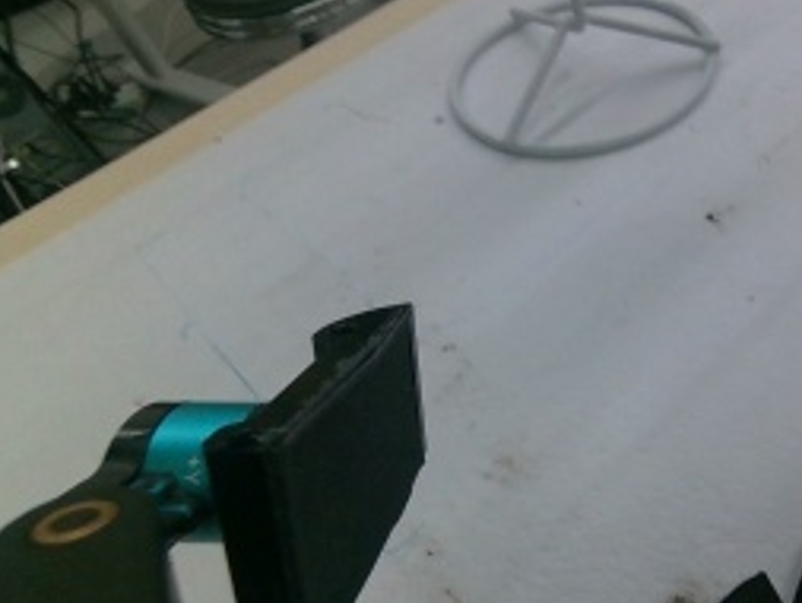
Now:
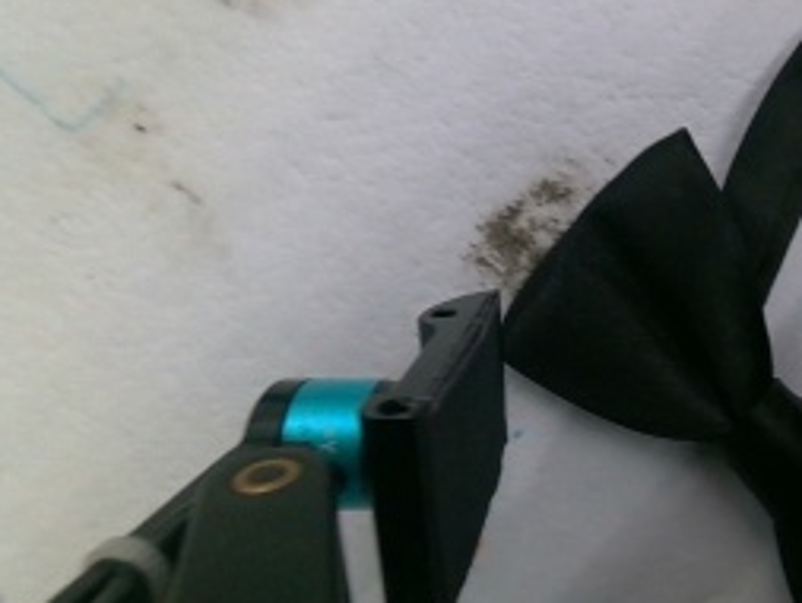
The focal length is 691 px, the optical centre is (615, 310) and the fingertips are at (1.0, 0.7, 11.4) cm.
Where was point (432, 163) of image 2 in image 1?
[604, 582]
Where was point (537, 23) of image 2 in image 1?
[670, 492]
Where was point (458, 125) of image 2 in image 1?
[621, 557]
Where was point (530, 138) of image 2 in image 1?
[667, 566]
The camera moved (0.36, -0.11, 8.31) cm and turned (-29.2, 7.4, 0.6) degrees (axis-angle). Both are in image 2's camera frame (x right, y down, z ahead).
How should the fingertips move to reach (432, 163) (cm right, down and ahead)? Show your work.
In image 1: (604, 582)
Lens distortion: small
Corrected for the turn = (604, 582) rotated by (29.2, -7.4, -0.6) degrees = (516, 217)
Parallax in x = 516 - 432 = 84 px
Pixels from centre = 516 - 615 = -99 px
Depth = (focal length * move right - pixels from centre * move ahead) / parallax = (691 * 0.36 - (-99) * 8.31) / 84 = (248.76 - (-822.69)) / 84 = 1071.45 / 84 = 12.8 cm
Right of the camera = (x - centre x) * depth / focal length = (432 - 615) * 12.8 / 691 = -3.4 cm
Down from the camera = (y - centre y) * depth / focal length = (163 - 310) * 12.8 / 691 = -2.7 cm
From the fingertips = (right, down, depth) - fingertips = (-3.4, -2.7, 12.8) - (1.0, 0.7, 11.4) = (-4.4, -3.4, 1.4) cm
Between the fingers? no
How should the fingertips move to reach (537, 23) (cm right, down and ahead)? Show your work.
In image 1: (670, 492)
Lens distortion: small
Corrected for the turn = (670, 492) rotated by (29.2, -7.4, -0.6) degrees = (579, 131)
Parallax in y = 131 - 23 = 108 px
Pixels from centre = 131 - 310 = -179 px
Depth = (focal length * move down - pixels from centre * move ahead) / parallax = (691 * (-0.11) - (-179) * 8.31) / 108 = (-76.01 - (-1487.49)) / 108 = 1411.48 / 108 = 13.1 cm
Right of the camera = (x - centre x) * depth / focal length = (537 - 615) * 13.1 / 691 = -1.5 cm
Down from the camera = (y - centre y) * depth / focal length = (23 - 310) * 13.1 / 691 = -5.4 cm
From the fingertips = (right, down, depth) - fingertips = (-1.5, -5.4, 13.1) - (1.0, 0.7, 11.4) = (-2.5, -6.1, 1.7) cm
Between the fingers? no
